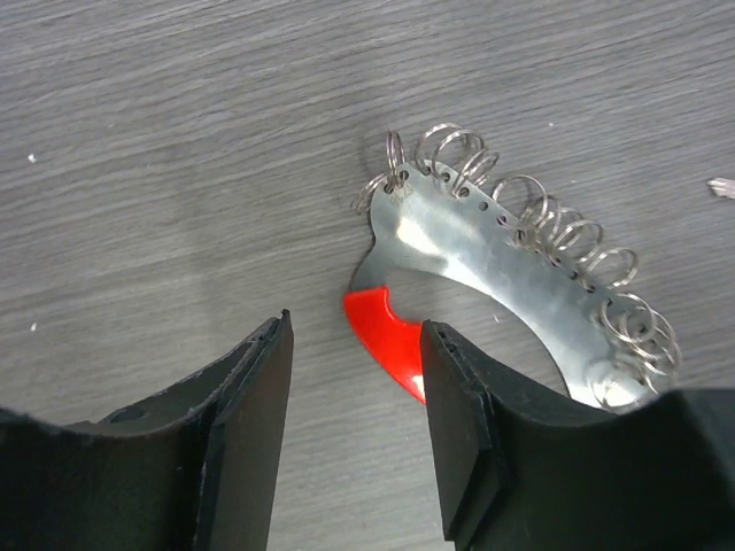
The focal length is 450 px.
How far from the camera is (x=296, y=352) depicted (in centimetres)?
19.9

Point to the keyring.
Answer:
(459,247)

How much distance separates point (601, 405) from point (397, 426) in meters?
0.093

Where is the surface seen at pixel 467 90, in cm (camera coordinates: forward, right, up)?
(18.6, 4.1, 7.8)

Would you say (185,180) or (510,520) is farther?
(185,180)

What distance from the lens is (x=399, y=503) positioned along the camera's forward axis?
0.209m

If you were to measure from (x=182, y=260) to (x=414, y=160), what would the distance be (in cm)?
10.8

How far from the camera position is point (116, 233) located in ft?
0.630

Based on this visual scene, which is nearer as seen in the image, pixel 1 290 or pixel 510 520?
pixel 510 520

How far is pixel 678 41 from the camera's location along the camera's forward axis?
18.5 cm

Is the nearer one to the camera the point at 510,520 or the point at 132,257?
the point at 510,520

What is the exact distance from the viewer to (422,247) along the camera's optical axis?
7.60 inches

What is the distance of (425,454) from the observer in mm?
206

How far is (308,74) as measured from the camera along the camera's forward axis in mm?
185

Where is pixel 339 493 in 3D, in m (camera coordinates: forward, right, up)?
(0.208, -0.013, -0.100)

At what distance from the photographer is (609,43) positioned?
0.605 feet

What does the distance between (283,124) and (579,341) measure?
0.523 feet

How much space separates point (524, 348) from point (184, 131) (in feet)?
0.569
